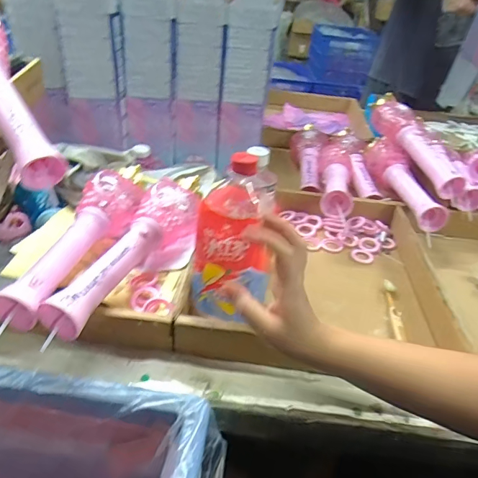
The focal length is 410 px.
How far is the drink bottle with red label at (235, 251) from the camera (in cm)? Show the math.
Endpoints: (245, 152), (227, 321)
True size ~ 20.8 cm
Size in the image = sqrt((245 - 227)**2 + (321 - 152)**2) = 170 px
Depth = focal length * true size / size in the image = 410 * 20.8 / 170 = 50.2 cm
